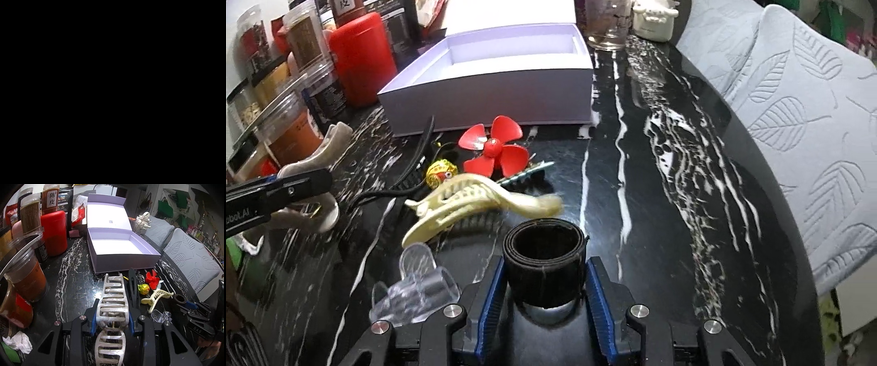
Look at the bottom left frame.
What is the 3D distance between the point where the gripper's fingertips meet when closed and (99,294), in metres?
0.062

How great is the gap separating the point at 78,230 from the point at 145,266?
33.5 centimetres

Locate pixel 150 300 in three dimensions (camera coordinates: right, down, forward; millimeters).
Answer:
(88, 48, 176)

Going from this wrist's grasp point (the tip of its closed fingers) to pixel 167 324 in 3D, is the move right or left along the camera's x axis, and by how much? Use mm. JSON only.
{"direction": "right", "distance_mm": 53}

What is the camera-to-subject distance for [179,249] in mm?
432

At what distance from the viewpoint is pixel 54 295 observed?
0.162 meters

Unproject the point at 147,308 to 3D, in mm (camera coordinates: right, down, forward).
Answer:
(84, 69, 180)

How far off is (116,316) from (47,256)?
25.3 centimetres

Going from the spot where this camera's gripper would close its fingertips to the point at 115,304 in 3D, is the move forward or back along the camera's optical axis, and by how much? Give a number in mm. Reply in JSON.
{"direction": "back", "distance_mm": 36}

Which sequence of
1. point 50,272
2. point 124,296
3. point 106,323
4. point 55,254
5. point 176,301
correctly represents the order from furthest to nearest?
point 55,254, point 50,272, point 176,301, point 124,296, point 106,323

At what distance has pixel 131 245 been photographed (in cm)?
37.7

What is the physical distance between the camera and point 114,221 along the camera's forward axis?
1.169ft

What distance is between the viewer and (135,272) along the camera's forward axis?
0.258m

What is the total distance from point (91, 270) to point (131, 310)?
169 mm

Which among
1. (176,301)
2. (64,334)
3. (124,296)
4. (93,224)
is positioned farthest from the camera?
(93,224)

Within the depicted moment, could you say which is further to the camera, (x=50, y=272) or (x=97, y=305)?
(x=50, y=272)

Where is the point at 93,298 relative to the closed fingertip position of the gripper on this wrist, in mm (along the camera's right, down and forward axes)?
(-38, 8, 47)

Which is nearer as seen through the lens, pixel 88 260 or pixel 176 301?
pixel 176 301

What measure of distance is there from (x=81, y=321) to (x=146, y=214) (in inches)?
27.34

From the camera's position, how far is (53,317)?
0.130m

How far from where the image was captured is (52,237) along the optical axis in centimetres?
19.6

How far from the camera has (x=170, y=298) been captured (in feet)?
0.684

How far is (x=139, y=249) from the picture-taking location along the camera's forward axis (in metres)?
0.362

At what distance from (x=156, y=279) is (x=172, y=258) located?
0.417 m

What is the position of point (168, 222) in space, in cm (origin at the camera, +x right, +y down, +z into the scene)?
(148.4, -147.7, 149.4)

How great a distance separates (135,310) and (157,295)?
12.7 cm

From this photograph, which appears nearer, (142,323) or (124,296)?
(142,323)
